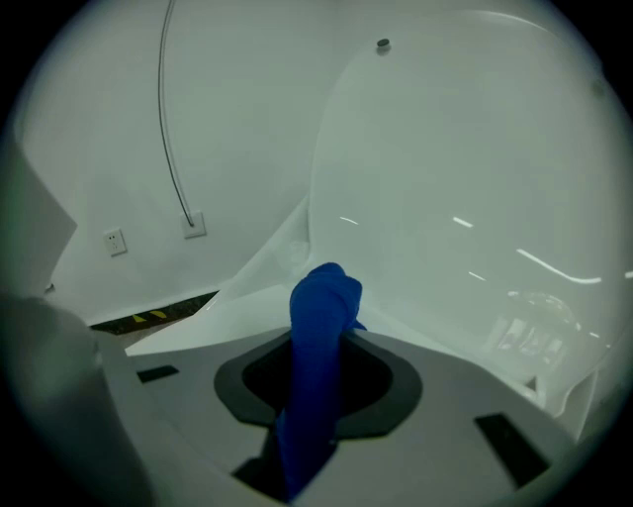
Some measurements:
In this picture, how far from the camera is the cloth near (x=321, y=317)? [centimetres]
That's 8.1 cm.

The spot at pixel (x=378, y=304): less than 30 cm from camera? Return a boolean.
True

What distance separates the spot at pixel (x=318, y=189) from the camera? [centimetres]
Looks like 15.7 cm.

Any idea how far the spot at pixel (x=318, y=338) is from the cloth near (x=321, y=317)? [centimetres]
They're about 1.2 cm apart.

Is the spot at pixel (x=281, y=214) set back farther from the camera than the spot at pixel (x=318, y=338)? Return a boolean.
True

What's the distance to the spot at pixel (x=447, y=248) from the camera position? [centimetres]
Its depth is about 9.9 cm.

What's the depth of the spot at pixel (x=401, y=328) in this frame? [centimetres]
Roughly 11.5 cm from the viewpoint.

